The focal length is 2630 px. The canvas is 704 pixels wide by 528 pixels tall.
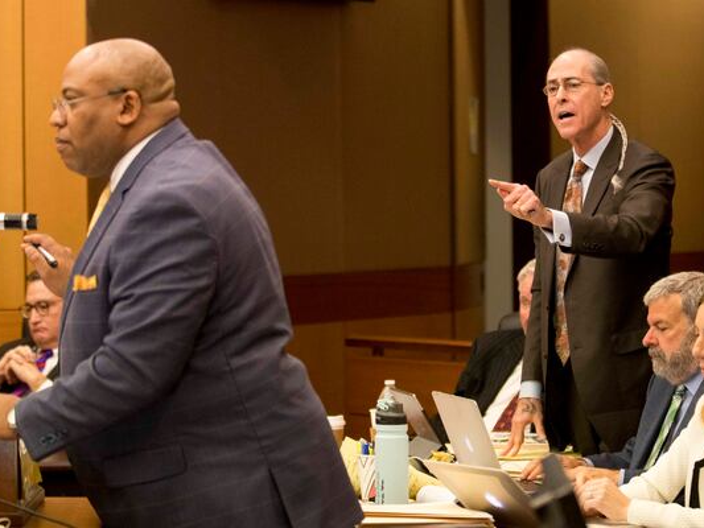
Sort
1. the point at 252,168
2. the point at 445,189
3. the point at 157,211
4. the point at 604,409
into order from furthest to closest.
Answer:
the point at 445,189, the point at 252,168, the point at 604,409, the point at 157,211

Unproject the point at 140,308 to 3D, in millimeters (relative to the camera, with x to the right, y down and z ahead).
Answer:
(-316, 66, 3930)

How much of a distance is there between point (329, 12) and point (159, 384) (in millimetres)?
11745

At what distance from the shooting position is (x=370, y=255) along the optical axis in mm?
16563

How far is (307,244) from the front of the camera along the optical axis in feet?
51.3

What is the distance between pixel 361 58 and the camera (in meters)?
16.1

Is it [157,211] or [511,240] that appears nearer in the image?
[157,211]

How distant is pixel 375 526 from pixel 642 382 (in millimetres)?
2423

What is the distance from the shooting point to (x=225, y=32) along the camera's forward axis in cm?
1461

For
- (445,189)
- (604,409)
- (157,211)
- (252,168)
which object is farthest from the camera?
(445,189)

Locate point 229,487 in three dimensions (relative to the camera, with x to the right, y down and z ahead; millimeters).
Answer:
(-190, 347, 4073)

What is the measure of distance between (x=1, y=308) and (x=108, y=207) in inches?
257

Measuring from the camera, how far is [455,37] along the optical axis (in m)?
17.6

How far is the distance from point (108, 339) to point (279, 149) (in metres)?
11.3

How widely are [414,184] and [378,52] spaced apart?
1135 millimetres

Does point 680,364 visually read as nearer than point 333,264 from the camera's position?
Yes

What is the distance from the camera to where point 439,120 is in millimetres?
17472

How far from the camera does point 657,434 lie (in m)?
6.71

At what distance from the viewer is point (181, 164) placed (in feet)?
13.6

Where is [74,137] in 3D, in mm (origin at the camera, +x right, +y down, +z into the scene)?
(-448, -204, 4244)

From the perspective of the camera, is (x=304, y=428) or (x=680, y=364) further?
(x=680, y=364)

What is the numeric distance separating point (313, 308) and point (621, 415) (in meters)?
8.49

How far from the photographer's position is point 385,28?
16517mm
